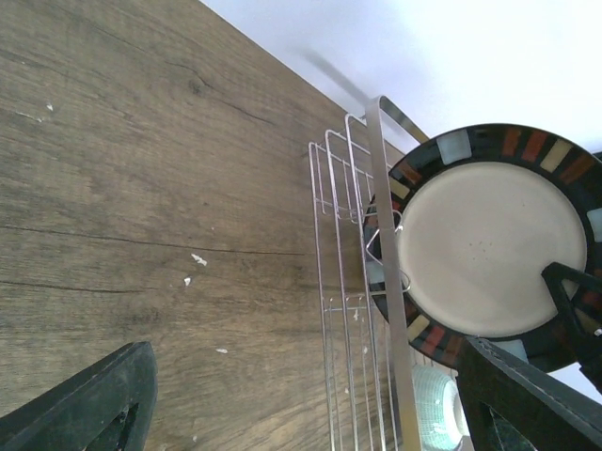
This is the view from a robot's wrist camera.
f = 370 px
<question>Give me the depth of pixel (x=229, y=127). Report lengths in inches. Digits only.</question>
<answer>13.0</answer>
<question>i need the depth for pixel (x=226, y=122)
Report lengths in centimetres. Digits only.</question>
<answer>32.9</answer>
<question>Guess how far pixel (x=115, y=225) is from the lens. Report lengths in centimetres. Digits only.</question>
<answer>23.0</answer>
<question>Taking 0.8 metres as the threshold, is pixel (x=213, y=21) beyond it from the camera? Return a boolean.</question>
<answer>False</answer>
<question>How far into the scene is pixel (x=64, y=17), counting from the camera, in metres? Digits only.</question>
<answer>0.229</answer>
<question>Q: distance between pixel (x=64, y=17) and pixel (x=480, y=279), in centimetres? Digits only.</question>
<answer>38.1</answer>
